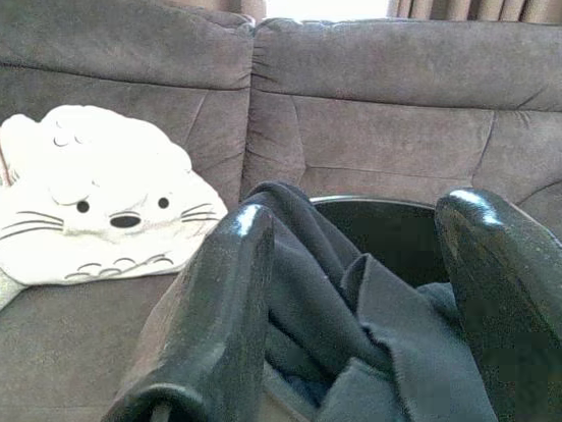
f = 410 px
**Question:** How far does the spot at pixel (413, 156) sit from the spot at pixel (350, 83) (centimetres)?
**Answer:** 23.8 centimetres

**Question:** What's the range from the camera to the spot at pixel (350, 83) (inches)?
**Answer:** 39.4 inches

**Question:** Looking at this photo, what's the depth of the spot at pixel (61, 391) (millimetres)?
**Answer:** 602 millimetres

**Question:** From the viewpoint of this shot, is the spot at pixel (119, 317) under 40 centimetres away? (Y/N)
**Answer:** N

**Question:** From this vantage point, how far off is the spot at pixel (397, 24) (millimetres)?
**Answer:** 1018 millimetres

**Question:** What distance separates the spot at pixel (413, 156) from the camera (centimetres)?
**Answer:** 100.8 centimetres

